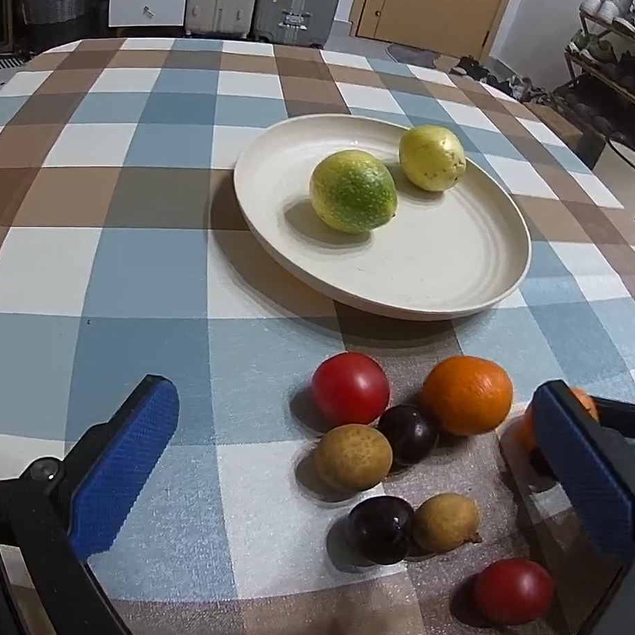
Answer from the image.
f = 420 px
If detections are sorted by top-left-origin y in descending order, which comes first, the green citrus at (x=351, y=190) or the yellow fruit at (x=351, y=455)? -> the yellow fruit
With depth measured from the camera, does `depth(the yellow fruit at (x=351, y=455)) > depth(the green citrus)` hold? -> no
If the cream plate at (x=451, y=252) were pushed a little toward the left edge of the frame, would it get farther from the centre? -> no
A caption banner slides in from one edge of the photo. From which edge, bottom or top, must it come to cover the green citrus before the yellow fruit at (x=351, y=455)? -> top
